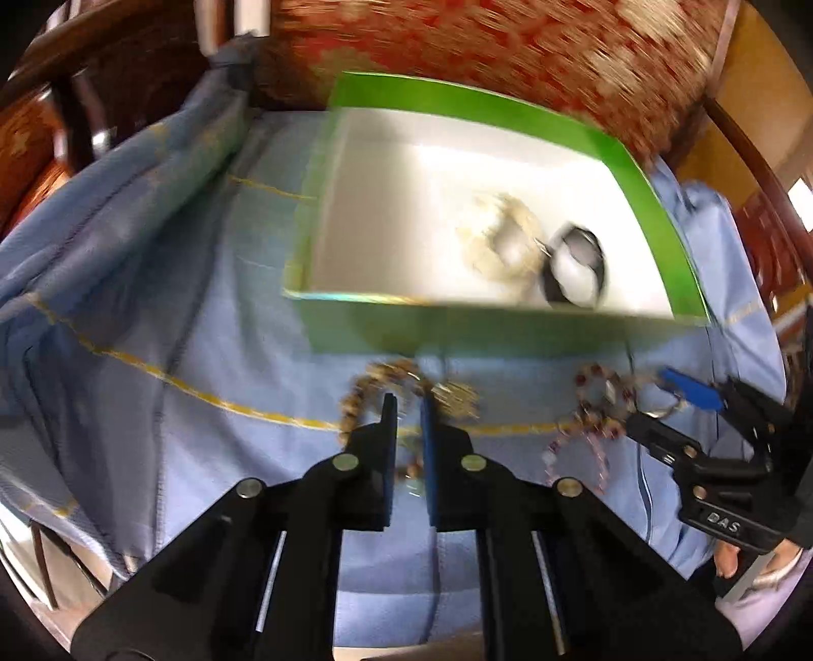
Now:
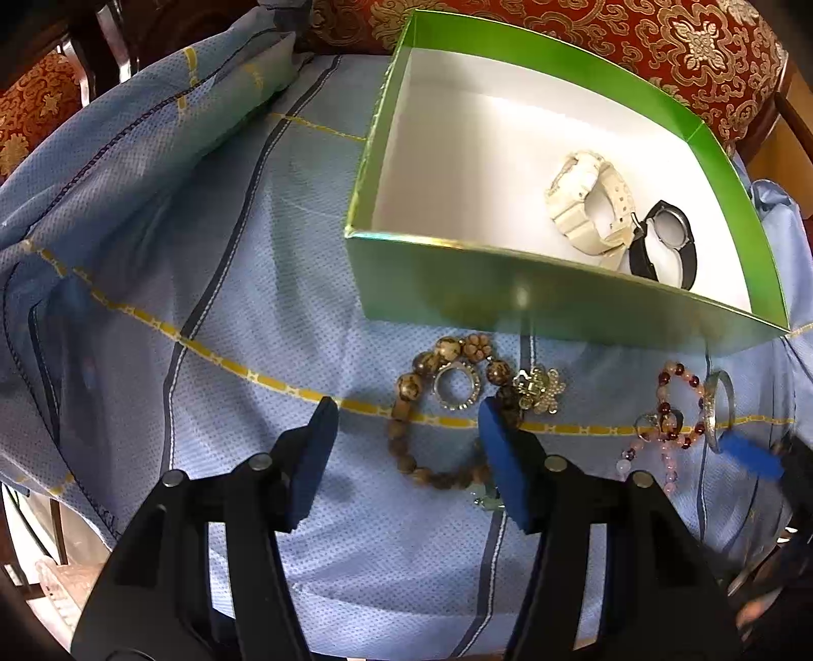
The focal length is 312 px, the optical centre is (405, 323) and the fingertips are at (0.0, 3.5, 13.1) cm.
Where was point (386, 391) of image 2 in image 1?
[333, 410]
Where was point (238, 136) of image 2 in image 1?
[196, 198]
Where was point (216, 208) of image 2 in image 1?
[182, 264]
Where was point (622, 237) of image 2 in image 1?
[530, 266]
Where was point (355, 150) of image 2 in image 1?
[297, 207]
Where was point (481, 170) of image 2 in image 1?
[406, 217]
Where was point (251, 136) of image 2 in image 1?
[209, 196]
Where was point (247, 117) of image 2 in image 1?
[205, 180]
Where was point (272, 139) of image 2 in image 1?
[227, 200]
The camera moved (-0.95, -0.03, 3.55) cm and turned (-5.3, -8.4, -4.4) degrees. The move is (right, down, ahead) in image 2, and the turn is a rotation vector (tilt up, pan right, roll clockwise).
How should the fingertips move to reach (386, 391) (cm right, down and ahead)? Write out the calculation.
Match in image 1: (333, 410)
Lens distortion: too large to triangulate
Depth ~ 13.2 cm
Right of the camera = (x - centre x) * depth / focal length = (386 - 405) * 13.2 / 312 = -0.8 cm
Down from the camera = (y - centre y) * depth / focal length = (391 - 323) * 13.2 / 312 = 2.9 cm
From the fingertips = (right, down, depth) - fingertips = (-0.8, 2.9, 13.2) - (0.0, 3.5, 13.1) = (-0.8, -0.6, 0.1) cm
Between the fingers? yes
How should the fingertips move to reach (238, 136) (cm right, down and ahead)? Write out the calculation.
Match in image 1: (196, 198)
Lens distortion: too large to triangulate
Depth ~ 16.0 cm
Right of the camera ~ -11.3 cm
Down from the camera ~ -12.6 cm
From the fingertips = (right, down, depth) - fingertips = (-11.3, -12.6, 16.0) - (0.0, 3.5, 13.1) = (-11.3, -16.1, 2.9) cm
Between the fingers? no
